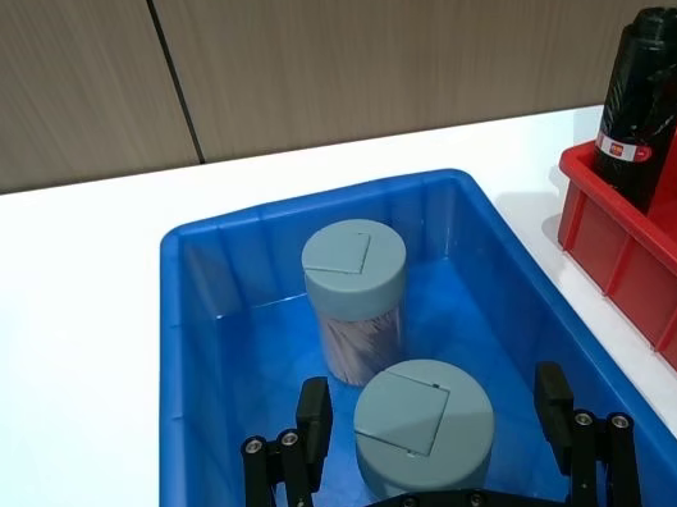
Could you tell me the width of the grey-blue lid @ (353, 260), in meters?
The grey-blue lid @ (353, 260): about 0.045m.
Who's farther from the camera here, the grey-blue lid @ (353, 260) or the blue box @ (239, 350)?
The blue box, it's more distant.
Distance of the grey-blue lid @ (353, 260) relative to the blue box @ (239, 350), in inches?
Approximately 4.2in.
